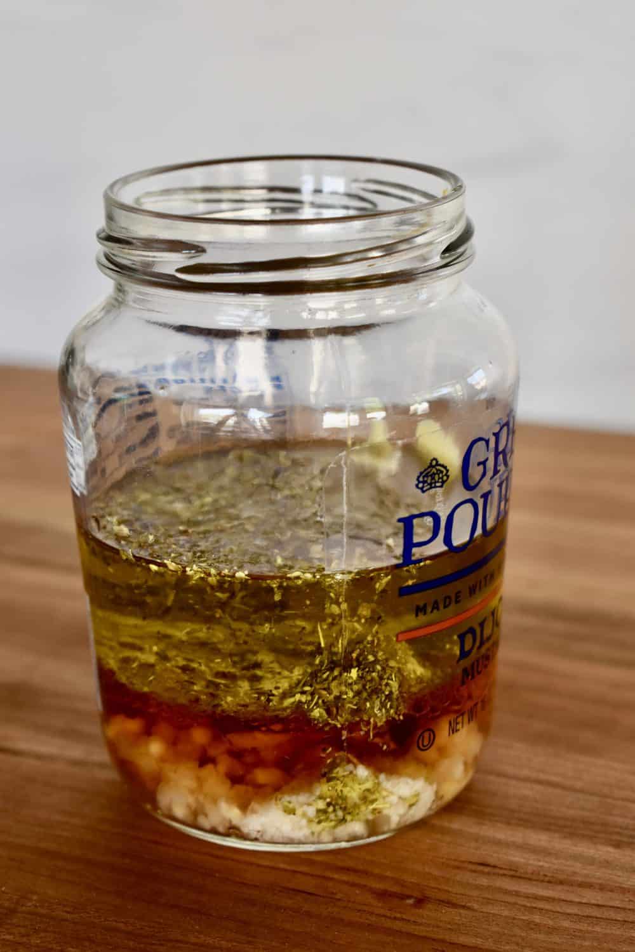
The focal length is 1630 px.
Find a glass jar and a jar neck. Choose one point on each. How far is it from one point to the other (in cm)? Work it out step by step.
Glass jar: at (293, 494), depth ≈ 31.0 cm
Jar neck: at (287, 228), depth ≈ 28.4 cm
Offset in the image plane ≈ 4.7 cm
Depth offset = 31.0 − 28.4 = 2.6 cm
Straight-line distance = √(offset in the image plane² + depth offset²) = √(4.7² + 2.6²) = 5.4 cm
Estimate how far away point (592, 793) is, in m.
0.327
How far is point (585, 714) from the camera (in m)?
0.354
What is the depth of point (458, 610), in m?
0.302
